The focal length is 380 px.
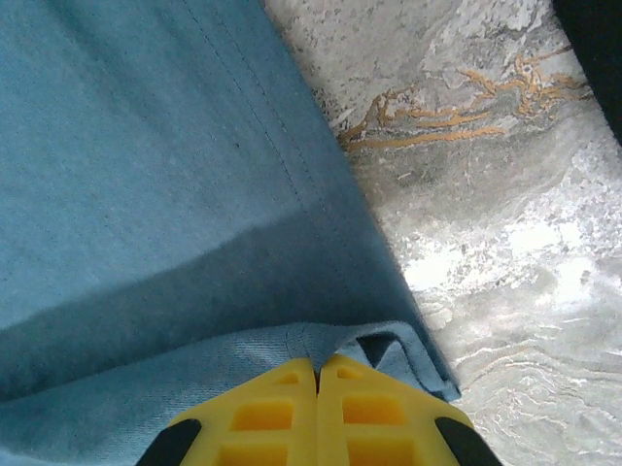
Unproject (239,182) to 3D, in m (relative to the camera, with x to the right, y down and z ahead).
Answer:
(-0.024, -0.017, 0.123)

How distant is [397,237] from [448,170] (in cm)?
2.6

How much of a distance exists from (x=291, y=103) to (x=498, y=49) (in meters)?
0.056

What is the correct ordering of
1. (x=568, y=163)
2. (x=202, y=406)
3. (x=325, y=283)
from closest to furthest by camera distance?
(x=202, y=406) → (x=568, y=163) → (x=325, y=283)

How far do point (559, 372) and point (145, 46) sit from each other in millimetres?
177

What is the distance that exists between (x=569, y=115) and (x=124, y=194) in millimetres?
138

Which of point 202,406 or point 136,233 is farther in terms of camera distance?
point 136,233

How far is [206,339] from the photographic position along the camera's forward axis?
14.9 cm

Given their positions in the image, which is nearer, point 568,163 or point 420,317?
point 568,163

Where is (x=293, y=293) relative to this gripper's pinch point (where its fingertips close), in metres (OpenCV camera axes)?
(-0.008, -0.014, 0.043)

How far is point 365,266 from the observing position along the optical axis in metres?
0.128

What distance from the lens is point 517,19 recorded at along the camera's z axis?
3.70 inches

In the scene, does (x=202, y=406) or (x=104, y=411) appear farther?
(x=104, y=411)

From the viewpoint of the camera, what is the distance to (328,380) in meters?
0.078

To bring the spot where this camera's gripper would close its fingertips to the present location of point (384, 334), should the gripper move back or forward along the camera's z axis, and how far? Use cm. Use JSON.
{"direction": "forward", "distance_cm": 3.2}

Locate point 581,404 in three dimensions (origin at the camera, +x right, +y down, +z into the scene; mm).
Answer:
(104, 66, 144)

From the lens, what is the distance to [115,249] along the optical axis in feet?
0.459

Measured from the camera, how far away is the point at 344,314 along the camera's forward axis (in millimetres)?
136

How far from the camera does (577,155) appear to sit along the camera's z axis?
0.106 metres

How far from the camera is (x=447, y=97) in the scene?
0.341ft

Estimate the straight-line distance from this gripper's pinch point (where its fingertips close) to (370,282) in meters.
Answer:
0.045

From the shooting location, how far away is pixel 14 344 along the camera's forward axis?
0.537 feet

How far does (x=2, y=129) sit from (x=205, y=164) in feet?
0.226

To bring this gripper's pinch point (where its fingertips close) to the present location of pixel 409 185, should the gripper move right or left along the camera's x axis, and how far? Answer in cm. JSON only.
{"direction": "right", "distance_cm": 2.9}

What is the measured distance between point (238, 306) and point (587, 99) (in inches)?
4.95

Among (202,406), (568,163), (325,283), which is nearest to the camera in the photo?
(202,406)

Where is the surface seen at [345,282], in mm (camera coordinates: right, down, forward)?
(11, 17, 131)
